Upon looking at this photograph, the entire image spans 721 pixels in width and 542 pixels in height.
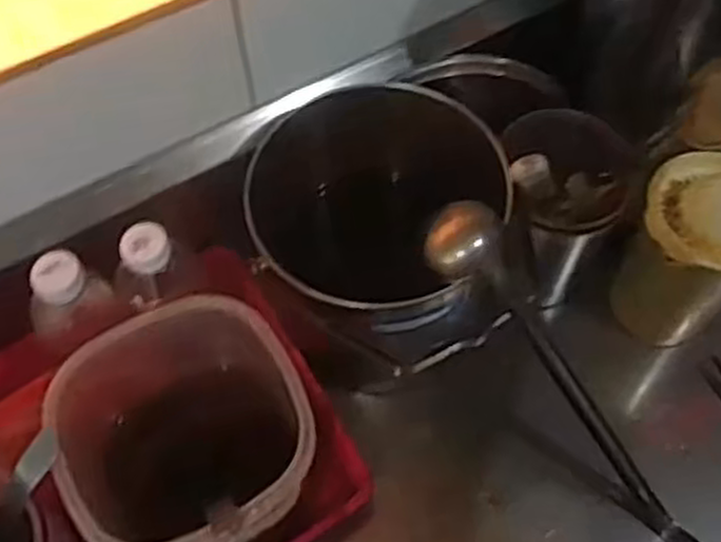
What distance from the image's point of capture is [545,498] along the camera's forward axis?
722 mm

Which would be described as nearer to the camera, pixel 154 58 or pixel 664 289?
pixel 154 58

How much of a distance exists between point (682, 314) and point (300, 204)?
1.208 feet

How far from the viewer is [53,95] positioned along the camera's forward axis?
0.626 metres

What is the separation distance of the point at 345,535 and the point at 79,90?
0.424 meters

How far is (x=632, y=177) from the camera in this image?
692mm

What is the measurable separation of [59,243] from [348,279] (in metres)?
0.242

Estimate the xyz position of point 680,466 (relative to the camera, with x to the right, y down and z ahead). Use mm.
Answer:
(288, 175, 743)

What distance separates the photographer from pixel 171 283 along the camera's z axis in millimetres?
683

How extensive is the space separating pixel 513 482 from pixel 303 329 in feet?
0.750

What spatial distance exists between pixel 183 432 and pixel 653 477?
16.16 inches

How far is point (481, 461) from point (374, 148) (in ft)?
0.958

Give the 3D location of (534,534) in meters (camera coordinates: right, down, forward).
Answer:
(0.149, 0.222, 0.711)

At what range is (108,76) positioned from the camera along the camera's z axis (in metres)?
0.637

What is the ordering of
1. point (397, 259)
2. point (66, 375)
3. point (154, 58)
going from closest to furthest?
1. point (66, 375)
2. point (154, 58)
3. point (397, 259)

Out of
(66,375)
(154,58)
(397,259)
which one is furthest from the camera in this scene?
(397,259)

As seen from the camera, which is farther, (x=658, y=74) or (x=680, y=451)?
(x=680, y=451)

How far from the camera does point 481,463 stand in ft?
2.435

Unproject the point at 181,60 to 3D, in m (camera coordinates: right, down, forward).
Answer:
(-0.140, -0.166, 0.651)

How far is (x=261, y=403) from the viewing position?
67.6 cm

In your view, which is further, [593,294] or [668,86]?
[593,294]

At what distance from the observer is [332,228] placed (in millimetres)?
729

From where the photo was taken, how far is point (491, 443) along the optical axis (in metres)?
0.749
